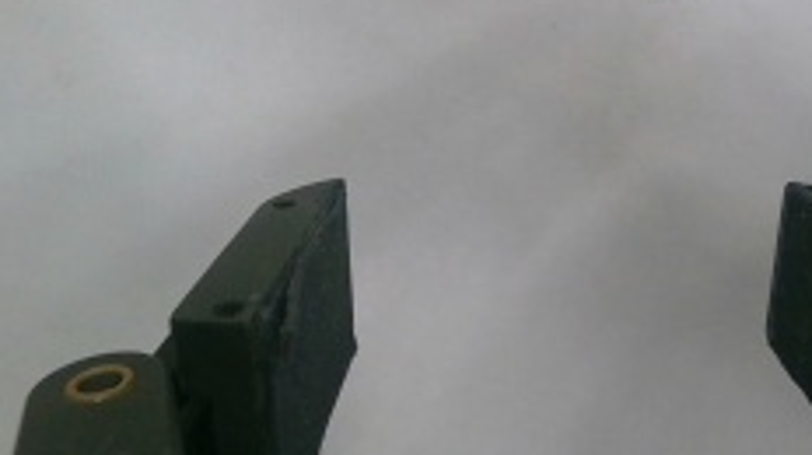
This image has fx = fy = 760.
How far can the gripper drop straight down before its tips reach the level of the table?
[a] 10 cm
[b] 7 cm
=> [b] 7 cm
